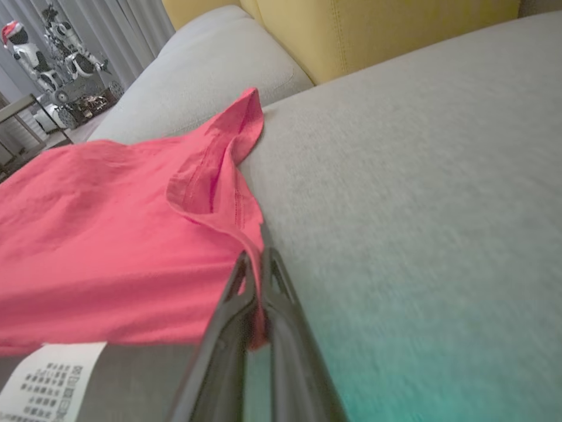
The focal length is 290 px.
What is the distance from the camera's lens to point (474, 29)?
474mm

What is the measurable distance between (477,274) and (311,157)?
0.13 meters

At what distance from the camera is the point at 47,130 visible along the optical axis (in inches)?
118.16

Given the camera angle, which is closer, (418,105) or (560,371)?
(560,371)

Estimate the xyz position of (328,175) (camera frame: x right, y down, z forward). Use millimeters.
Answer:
(32, -24, 201)

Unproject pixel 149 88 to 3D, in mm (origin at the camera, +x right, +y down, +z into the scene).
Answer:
(-348, -324, 758)

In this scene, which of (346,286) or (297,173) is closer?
(346,286)

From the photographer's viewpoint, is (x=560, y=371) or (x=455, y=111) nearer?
(x=560, y=371)

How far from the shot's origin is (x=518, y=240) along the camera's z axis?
0.431 feet

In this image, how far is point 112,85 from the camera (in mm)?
2952

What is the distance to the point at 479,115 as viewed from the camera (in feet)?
0.67

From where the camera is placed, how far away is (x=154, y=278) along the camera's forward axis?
14.4 cm

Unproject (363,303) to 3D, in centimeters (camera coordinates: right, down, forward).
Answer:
(3.7, 4.1, 12.9)

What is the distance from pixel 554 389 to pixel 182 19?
3057 millimetres

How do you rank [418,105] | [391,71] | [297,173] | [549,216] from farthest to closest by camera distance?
[391,71]
[418,105]
[297,173]
[549,216]

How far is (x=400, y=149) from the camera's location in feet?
0.66

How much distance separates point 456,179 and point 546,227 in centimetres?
4.7

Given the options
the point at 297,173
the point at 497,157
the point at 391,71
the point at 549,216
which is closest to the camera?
the point at 549,216

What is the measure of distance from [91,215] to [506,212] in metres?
0.26

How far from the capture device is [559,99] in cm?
19.4

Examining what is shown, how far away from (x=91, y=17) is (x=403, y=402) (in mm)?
4125

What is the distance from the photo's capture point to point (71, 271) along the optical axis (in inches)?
6.24

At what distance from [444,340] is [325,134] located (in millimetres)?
175
